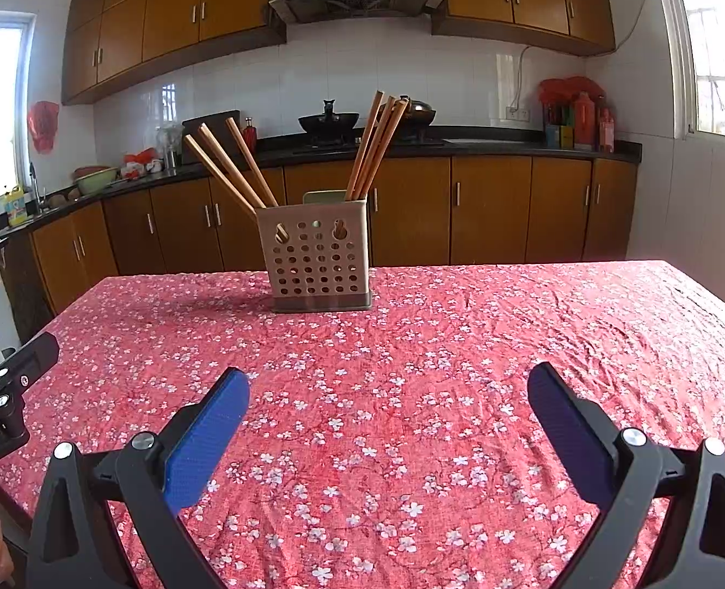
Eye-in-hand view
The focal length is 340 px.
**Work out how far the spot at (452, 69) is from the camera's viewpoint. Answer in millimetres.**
Maybe 1634 millimetres.

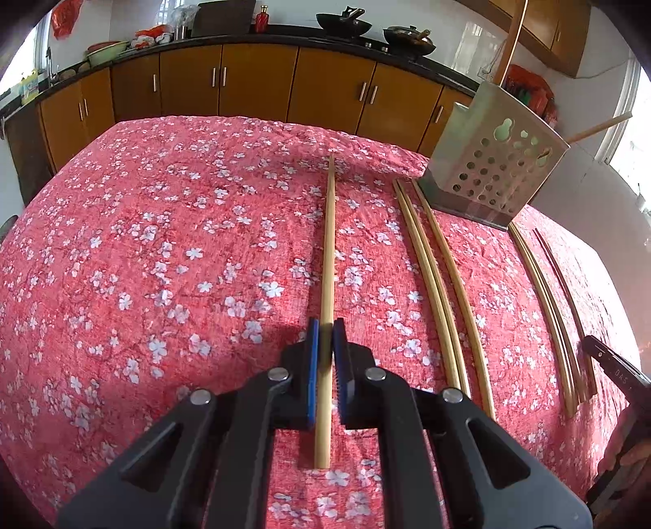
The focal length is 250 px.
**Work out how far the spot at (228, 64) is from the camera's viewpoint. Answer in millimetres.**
Maybe 860 millimetres.

